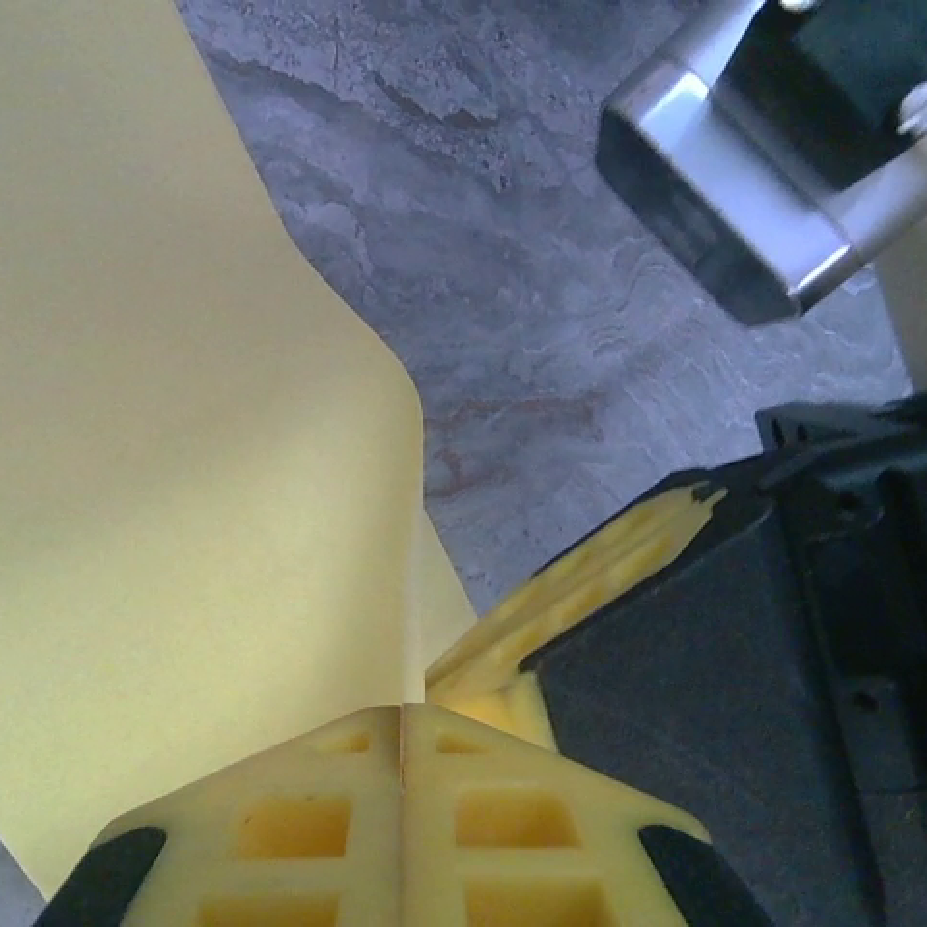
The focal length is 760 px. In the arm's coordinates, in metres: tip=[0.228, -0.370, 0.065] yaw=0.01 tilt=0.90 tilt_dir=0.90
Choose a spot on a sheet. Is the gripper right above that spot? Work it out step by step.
Sheet: pixel (87, 425)
Spot straight below the gripper: (226, 715)
Offset right in the picture ≈ -0.028 m
Offset up in the picture ≈ 0.046 m
Picture right, in the arm's axes = (cos(yaw), sin(yaw)) = (cos(0.01), sin(0.01)) = (1.000, 0.010)
Picture up, in the arm's axes = (-sin(yaw), cos(yaw)) = (-0.010, 1.000)
Move = offset right * picture right + offset up * picture up = -0.028 * (1.000, 0.010) + 0.046 * (-0.010, 1.000) = (-0.028, 0.046) m
New position = tip + move = (0.228, -0.370) + (-0.028, 0.046) = (0.200, -0.324) m
Length of the move = sqrt((-0.028)^2 + 0.046^2) = 0.054 m
Lined up (within 0.02 m)? 0.054 >= 0.02, so no
